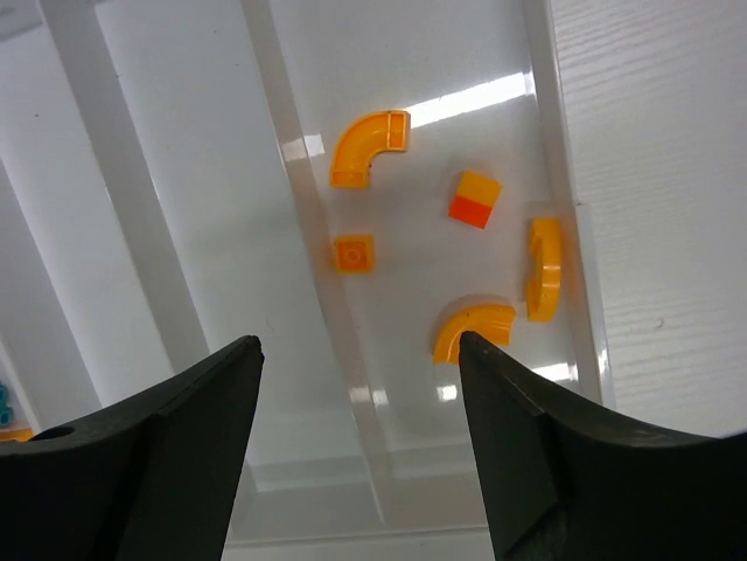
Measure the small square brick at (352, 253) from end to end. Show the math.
Actual size ≈ 1.8 cm
Opposite edges: (334, 253), (374, 253)
Apparent size = 374 - 334 = 40 px
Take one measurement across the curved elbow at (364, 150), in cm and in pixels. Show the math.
Actual size ≈ 4.3 cm
Opposite edges: (331, 182), (406, 111)
Apparent size = sqrt((406 - 331)^2 + (182 - 111)^2) = 103 px
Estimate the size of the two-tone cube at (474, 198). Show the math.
Actual size ≈ 2.0 cm
Opposite edges: (465, 222), (484, 175)
Apparent size = sqrt((484 - 465)^2 + (222 - 175)^2) = 51 px
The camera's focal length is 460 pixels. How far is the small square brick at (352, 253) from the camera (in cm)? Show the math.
Distance = focal length * actual size / apparent size = 460 * 1.8 / 40 = 20.7 cm
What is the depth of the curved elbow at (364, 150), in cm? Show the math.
Distance = focal length * actual size / apparent size = 460 * 4.3 / 103 = 19.2 cm
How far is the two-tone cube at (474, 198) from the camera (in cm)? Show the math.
Distance = focal length * actual size / apparent size = 460 * 2.0 / 51 = 18.0 cm
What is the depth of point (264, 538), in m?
0.229
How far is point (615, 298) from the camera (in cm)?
20.1
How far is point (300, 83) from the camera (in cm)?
19.7
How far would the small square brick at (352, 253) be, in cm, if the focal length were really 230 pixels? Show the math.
Distance = focal length * actual size / apparent size = 230 * 1.8 / 40 = 10.3 cm
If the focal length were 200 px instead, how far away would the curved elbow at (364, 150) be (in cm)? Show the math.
Distance = focal length * actual size / apparent size = 200 * 4.3 / 103 = 8.3 cm
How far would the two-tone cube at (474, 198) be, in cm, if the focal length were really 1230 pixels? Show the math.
Distance = focal length * actual size / apparent size = 1230 * 2.0 / 51 = 48.2 cm
